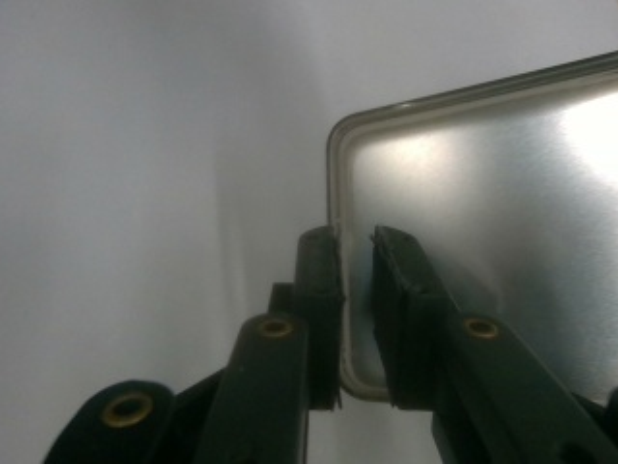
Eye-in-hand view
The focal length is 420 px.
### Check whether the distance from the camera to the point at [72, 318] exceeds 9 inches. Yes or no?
no

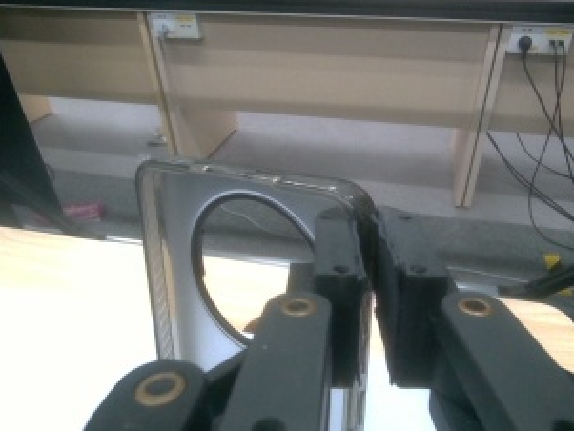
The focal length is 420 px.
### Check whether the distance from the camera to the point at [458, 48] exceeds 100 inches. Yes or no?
no

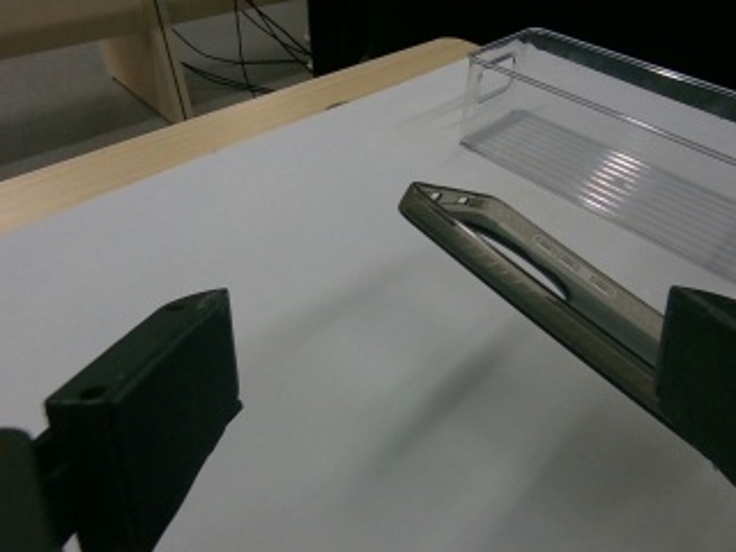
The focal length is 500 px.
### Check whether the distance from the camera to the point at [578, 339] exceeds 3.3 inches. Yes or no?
yes

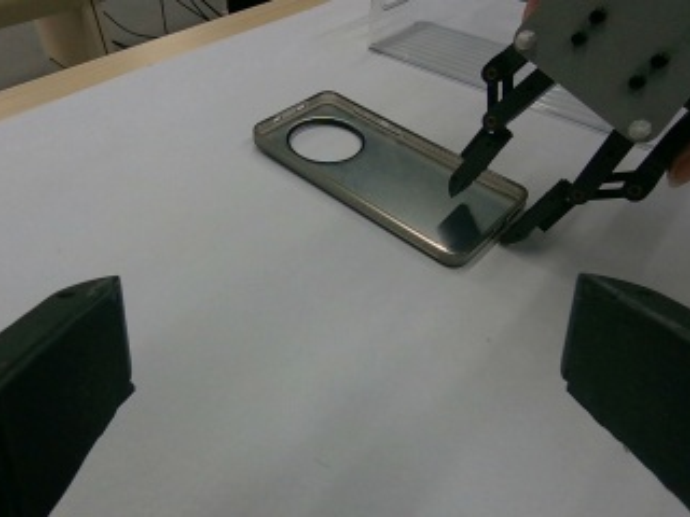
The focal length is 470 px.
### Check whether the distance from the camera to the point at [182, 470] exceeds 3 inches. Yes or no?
yes

